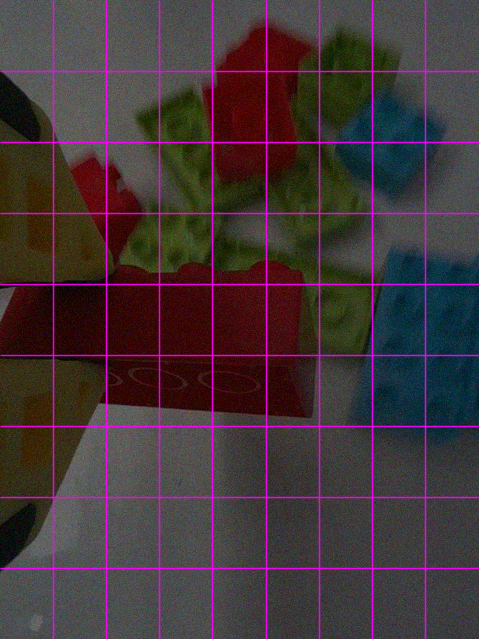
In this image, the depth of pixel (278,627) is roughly 14 cm.
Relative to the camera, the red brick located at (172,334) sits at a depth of 8 cm.
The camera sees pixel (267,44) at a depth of 20 cm.
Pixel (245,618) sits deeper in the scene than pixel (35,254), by 8 cm.
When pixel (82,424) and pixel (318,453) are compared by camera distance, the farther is pixel (318,453).
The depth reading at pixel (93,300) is 9 cm.
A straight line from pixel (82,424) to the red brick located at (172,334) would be 2 cm long.
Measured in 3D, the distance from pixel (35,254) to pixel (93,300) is 2 cm.
